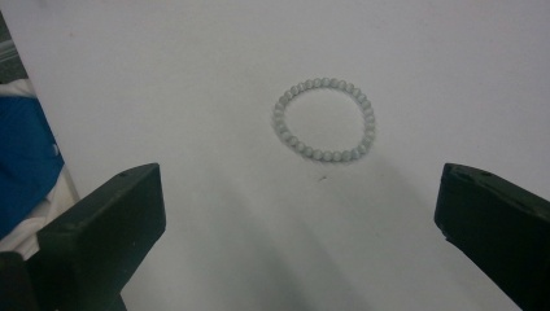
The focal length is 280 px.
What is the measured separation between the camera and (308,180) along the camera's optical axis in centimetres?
16.3

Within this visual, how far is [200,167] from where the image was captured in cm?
16.7

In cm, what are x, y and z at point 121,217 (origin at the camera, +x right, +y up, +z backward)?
(-3.8, -1.5, -7.0)

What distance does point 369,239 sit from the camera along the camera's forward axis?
0.148 m

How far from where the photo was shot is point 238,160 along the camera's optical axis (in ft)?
0.554

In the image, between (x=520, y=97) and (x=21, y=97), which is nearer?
(x=520, y=97)

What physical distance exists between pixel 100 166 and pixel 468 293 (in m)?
0.210

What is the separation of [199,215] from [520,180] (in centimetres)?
18.6

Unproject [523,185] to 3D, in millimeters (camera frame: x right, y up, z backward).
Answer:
(144, -18, -162)

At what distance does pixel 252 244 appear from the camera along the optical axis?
0.483 feet

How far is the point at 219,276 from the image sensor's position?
5.53 inches

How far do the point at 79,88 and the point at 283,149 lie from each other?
0.489 ft

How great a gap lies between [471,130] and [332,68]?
99 mm

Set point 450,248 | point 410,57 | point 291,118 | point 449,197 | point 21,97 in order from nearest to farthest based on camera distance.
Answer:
point 449,197 → point 450,248 → point 291,118 → point 410,57 → point 21,97

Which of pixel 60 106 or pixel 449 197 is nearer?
pixel 449 197

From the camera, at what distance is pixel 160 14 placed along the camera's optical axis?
230 mm

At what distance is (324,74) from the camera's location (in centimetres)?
19.9

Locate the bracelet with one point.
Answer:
(324, 119)
